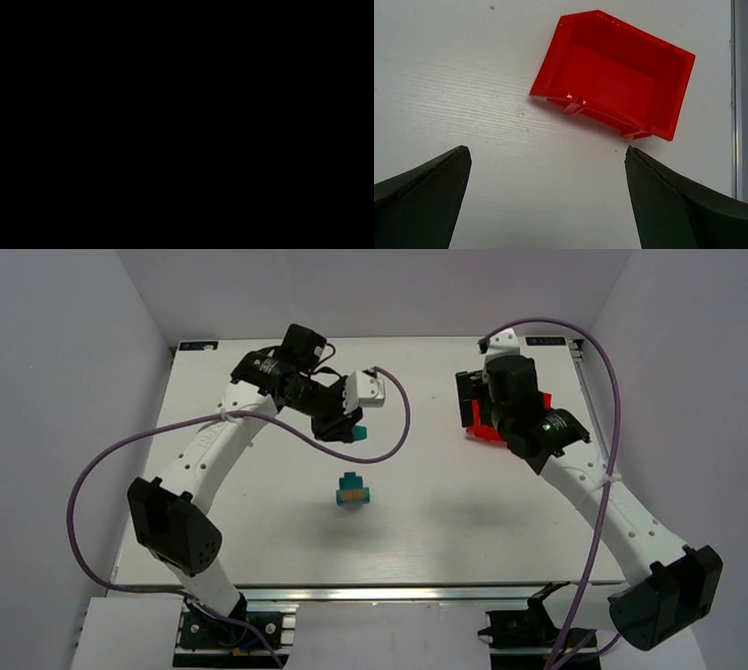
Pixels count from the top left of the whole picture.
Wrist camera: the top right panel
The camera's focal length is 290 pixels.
side-to-side offset of the red bin at x=611, y=75 from fingertips
Measure in millimetres. Roughly is fine.
right 81
Along the approach vector, what's the offset from the TCP to the red bin at x=611, y=75, in millimetres? Roughly is fine. Just the number.
242
